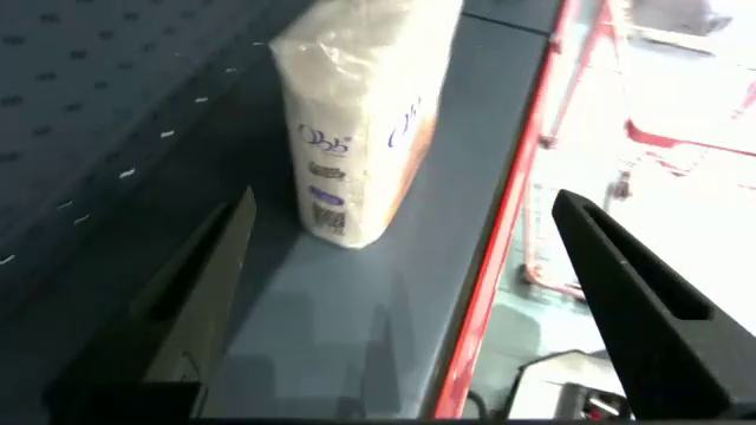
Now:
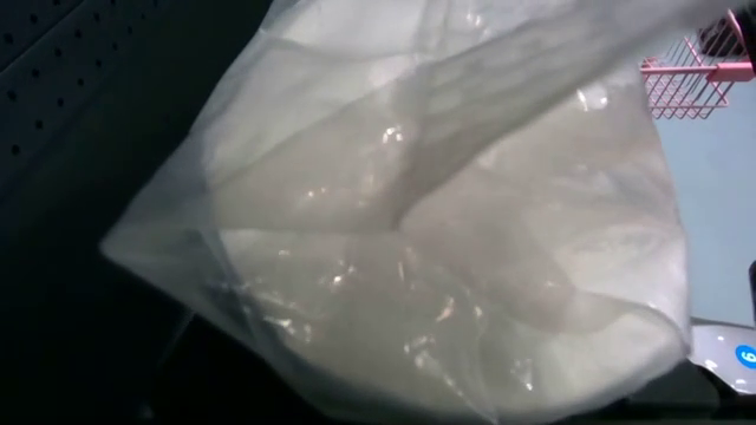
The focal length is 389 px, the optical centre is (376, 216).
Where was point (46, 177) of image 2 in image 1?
[200, 142]
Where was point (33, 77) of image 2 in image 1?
[205, 67]
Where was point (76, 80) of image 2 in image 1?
[229, 72]
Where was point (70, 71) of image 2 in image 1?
[227, 65]
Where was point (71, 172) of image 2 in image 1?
[216, 142]
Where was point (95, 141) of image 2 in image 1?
[234, 121]
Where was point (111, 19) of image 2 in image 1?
[261, 26]
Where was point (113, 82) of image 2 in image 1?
[252, 75]
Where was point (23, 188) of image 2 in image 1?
[185, 147]
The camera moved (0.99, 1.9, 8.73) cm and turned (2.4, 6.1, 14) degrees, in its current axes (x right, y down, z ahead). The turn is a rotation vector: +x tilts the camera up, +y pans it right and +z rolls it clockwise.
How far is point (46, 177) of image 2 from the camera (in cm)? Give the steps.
Same point in image 1: (200, 142)
Lens distortion: small
With the camera's turn undone = (200, 142) rotated by (-2.4, -6.1, -14) degrees = (137, 207)
Parallax in x = 137 − 46 = 91 px
Pixels from centre = 137 − 376 = -239 px
Depth = (focal length × move right − pixels from centre × move ahead) ÷ parallax = (389 × 0.99 − (-239) × 8.73) ÷ 91 = (385.11 − (-2086.47)) ÷ 91 = 2471.58 ÷ 91 = 27.2 cm
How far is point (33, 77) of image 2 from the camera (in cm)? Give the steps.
Same point in image 1: (205, 67)
Lens distortion: small
With the camera's turn undone = (205, 67) rotated by (-2.4, -6.1, -14) degrees = (125, 130)
Parallax in x = 125 − 33 = 92 px
Pixels from centre = 125 − 376 = -251 px
Depth = (focal length × move right − pixels from centre × move ahead) ÷ parallax = (389 × 0.99 − (-251) × 8.73) ÷ 92 = (385.11 − (-2191.23)) ÷ 92 = 2576.34 ÷ 92 = 28.0 cm
